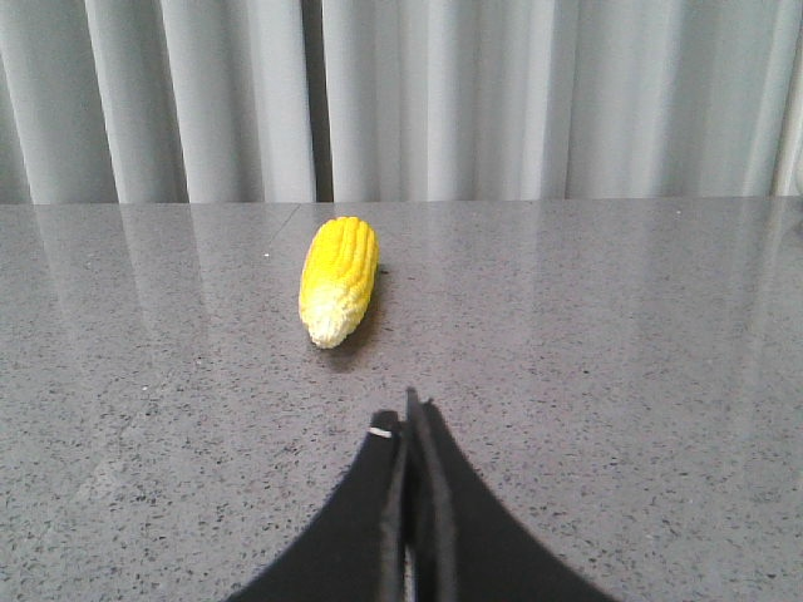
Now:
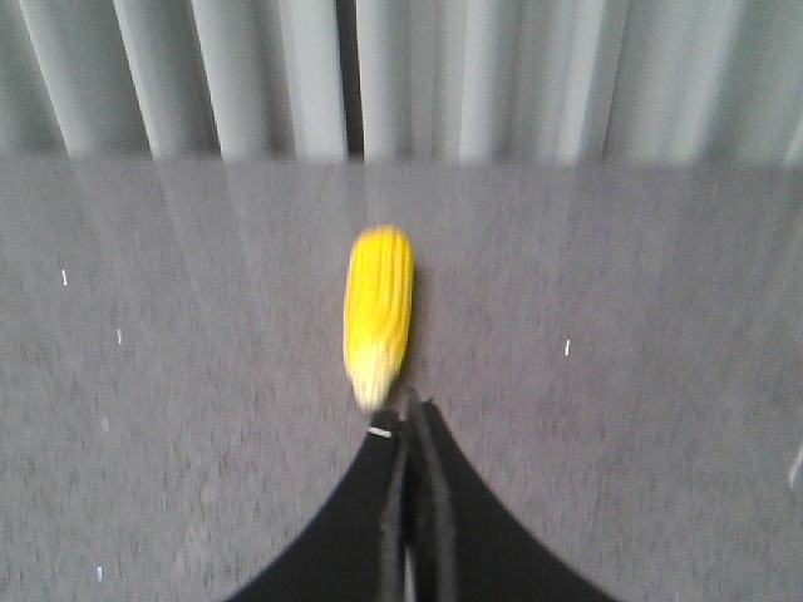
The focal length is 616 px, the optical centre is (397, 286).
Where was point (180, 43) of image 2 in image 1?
[154, 99]
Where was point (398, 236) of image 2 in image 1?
[362, 222]
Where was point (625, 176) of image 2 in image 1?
[589, 209]
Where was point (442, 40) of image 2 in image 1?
[405, 88]
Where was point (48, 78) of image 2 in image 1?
[21, 130]
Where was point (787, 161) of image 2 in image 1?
[744, 198]
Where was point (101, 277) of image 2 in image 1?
[44, 281]
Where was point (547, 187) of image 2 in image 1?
[514, 216]
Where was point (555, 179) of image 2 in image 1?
[521, 213]
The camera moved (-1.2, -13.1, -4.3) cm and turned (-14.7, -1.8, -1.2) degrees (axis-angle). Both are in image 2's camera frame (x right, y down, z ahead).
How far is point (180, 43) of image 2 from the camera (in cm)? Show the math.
In image 1: (154, 99)
Lens distortion: small
With the camera's turn undone = (154, 99) rotated by (14.7, 1.8, 1.2) degrees = (154, -95)
Shift in y = -95 - 43 = -138 px
Pixels from centre = -95 - 286 = -381 px
Depth = (focal length * move down - pixels from centre * move ahead) / shift = (616 * (-13.1) - (-381) * (-4.3)) / (-138) = (-8069.6 - 1638.3) / (-138) = -9707.9 / (-138) = 70.3 cm
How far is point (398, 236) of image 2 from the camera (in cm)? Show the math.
In image 1: (362, 222)
Lens distortion: small
With the camera's turn undone = (362, 222) rotated by (14.7, 1.8, 1.2) degrees = (383, 54)
Shift in y = 54 - 236 = -182 px
Pixels from centre = 54 - 286 = -232 px
Depth = (focal length * move down - pixels from centre * move ahead) / shift = (616 * (-13.1) - (-232) * (-4.3)) / (-182) = (-8069.6 - 997.6) / (-182) = -9067.2 / (-182) = 49.8 cm
